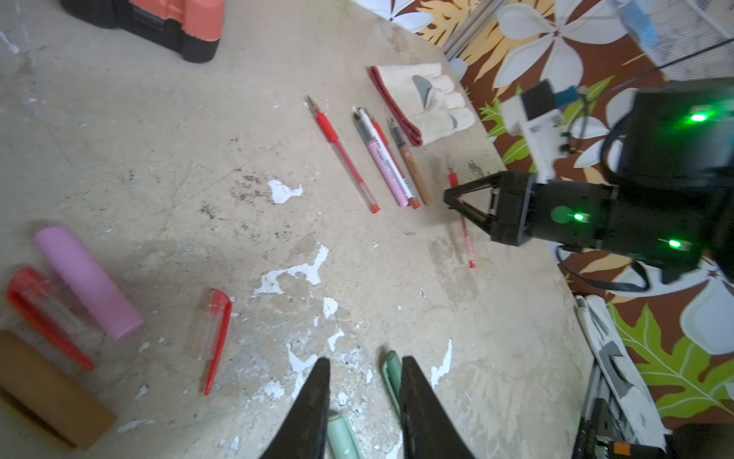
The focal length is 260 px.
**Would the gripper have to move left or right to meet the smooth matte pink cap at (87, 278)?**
left

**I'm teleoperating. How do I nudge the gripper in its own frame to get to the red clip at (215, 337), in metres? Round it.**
left 0.09 m / down 0.04 m / forward 0.05 m

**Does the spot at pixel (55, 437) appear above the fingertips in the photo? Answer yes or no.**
no

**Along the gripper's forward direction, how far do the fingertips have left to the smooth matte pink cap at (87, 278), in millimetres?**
~37 mm

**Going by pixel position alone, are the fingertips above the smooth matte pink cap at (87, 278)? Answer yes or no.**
no

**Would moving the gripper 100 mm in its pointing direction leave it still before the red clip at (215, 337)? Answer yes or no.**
no

